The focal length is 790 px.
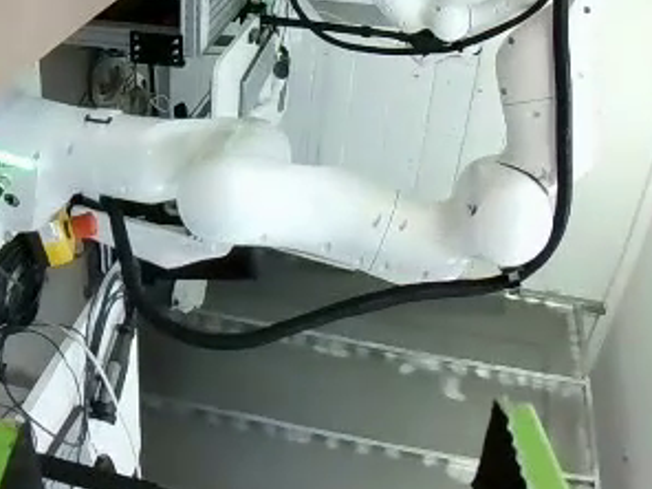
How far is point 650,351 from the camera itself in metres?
3.339

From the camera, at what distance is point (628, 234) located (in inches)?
148.76

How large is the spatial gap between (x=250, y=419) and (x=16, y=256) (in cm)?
235.3

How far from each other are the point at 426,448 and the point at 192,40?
2.067 metres

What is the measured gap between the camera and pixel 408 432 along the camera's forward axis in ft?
10.892

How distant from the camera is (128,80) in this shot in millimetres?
2034

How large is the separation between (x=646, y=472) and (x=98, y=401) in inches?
99.32

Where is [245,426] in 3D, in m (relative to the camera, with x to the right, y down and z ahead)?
(-0.321, 0.756, 3.229)

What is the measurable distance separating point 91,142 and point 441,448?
268.5 cm

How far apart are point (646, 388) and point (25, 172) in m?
3.038

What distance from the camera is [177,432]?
10.369 ft

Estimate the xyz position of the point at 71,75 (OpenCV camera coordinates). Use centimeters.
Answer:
(-66.9, -45.2, 200.1)

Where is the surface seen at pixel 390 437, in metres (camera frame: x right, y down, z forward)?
(0.288, 0.810, 3.291)

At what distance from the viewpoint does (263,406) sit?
130.62 inches

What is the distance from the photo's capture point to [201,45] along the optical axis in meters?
1.955

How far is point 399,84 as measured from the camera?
3.629 meters

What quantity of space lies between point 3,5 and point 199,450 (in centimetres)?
261.4

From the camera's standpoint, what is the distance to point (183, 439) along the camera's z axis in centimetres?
313.9
